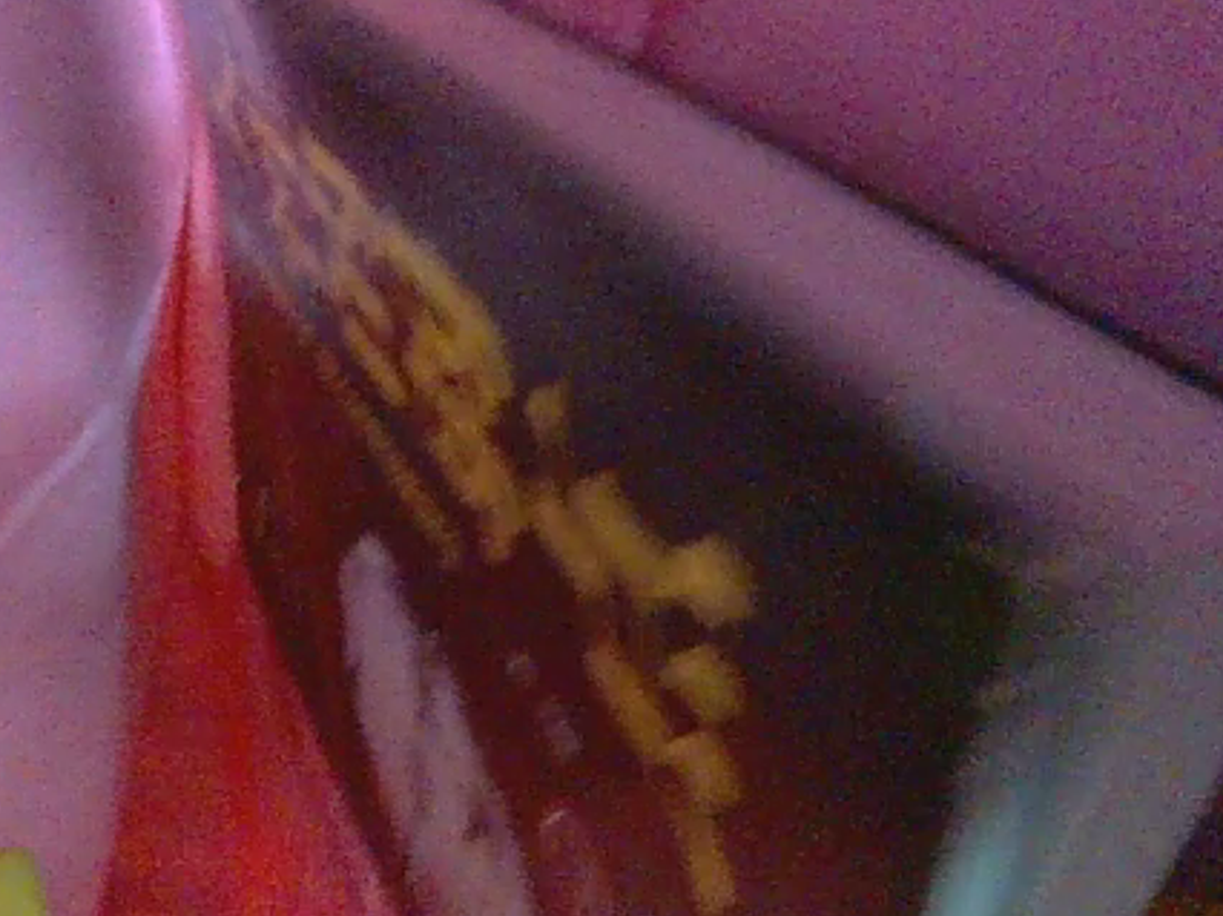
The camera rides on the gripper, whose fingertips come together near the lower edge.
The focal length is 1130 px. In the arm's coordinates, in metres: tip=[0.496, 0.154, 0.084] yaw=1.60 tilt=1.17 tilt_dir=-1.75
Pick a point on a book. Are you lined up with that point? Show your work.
Book: at (788, 624)
Spot straight below the gripper: (607, 873)
Gap right in the image ≈ 0.024 m
Gap up in the image ≈ 0.032 m
Image right, in the arm's axes = (cos(yaw), sin(yaw)) = (cos(1.60), sin(1.60)) = (-0.029, 1.000)
Image up, in the arm's axes = (-sin(yaw), cos(yaw)) = (-1.000, -0.029)
Move = gap right × image right + gap up × image up = 0.024 × (-0.029, 1.000) + 0.032 × (-1.000, -0.029) = (-0.033, 0.023) m
Target = tip + move = (0.496, 0.154) + (-0.033, 0.023) = (0.463, 0.177) m
Length of the move = √((-0.033)² + 0.023²) = 0.040 m
Lined up (within 0.02 m)? 0.040 ≥ 0.02, so no
